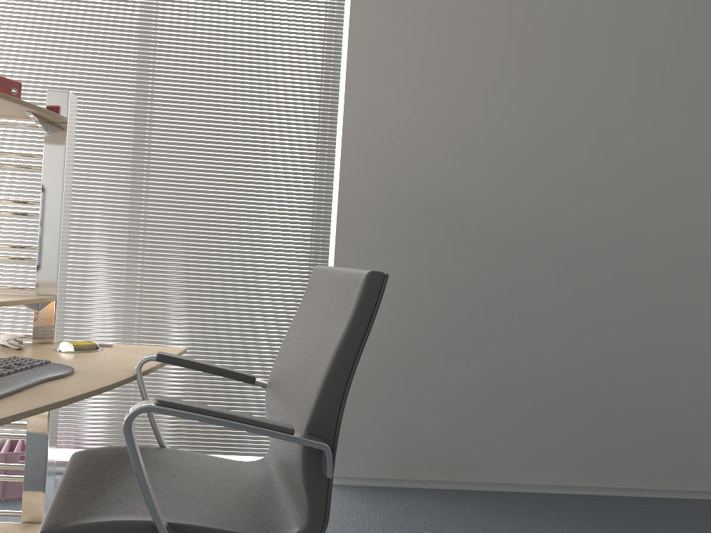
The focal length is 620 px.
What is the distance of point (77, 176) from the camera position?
9.62ft

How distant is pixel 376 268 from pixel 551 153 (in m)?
1.03

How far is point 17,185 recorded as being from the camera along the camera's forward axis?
2.91 meters

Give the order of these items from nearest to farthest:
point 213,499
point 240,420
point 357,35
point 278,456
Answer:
point 240,420
point 213,499
point 278,456
point 357,35

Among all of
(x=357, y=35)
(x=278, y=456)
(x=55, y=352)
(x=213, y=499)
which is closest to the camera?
(x=213, y=499)

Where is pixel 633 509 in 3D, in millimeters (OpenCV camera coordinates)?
(1292, 1128, 2861)

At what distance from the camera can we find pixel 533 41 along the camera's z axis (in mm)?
3001

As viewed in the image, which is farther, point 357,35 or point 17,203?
point 357,35

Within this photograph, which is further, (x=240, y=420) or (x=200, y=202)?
(x=200, y=202)

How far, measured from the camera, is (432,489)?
295 cm

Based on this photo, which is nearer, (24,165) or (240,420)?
(240,420)

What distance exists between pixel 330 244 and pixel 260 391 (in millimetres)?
798

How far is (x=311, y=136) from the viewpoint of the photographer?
9.85 ft

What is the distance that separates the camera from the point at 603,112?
303cm

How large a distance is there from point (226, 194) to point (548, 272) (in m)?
1.62

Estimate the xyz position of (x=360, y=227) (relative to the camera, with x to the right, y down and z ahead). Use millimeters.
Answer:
(22, -188, 2953)

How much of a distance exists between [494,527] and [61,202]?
6.83 ft

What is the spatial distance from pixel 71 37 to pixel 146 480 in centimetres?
252

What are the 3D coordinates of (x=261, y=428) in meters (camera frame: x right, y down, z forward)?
(-0.18, 0.31, 1.18)

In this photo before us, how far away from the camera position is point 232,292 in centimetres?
298

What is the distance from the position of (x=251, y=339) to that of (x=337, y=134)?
1.10 metres

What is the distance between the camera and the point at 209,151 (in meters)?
2.97

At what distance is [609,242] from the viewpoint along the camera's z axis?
3.04 m
